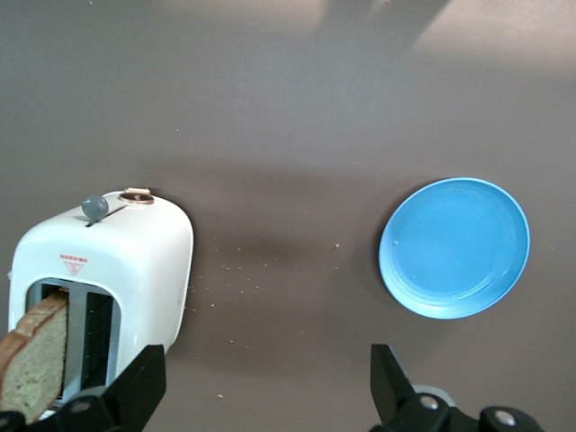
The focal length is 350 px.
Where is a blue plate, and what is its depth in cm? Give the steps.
Position in the image: (454, 247)
Opposite edges: (389, 291), (518, 205)
Apparent size = √((518 − 389)² + (291 − 205)²) = 155 px
Physical size ≈ 19.8 cm
Depth = focal length × physical size / apparent size = 350 × 19.8 / 155 = 44.7 cm
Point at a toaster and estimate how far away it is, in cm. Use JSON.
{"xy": [109, 283], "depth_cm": 31.7}
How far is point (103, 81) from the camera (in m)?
0.426
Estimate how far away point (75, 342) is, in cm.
33.9
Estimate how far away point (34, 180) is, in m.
0.456
